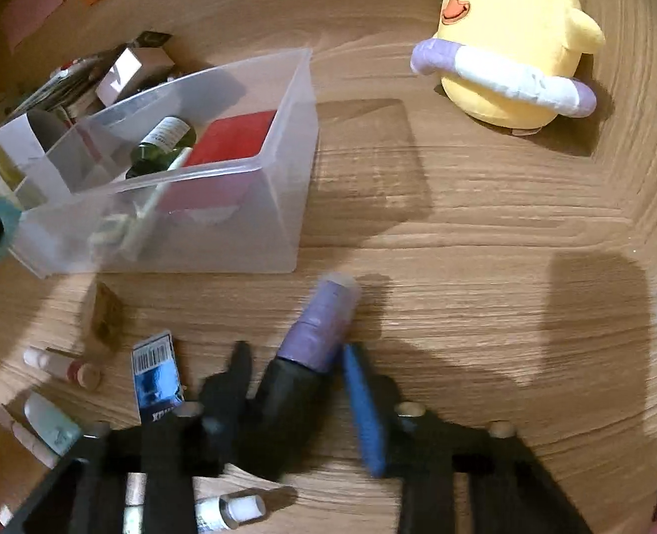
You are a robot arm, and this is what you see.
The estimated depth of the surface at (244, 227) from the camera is 5.2 in.
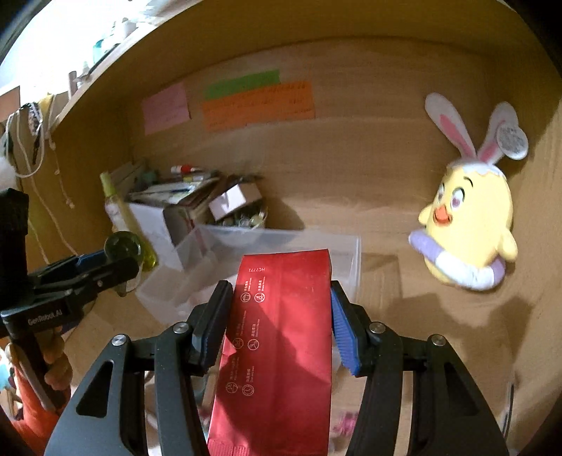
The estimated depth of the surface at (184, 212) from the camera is 14.0 in.
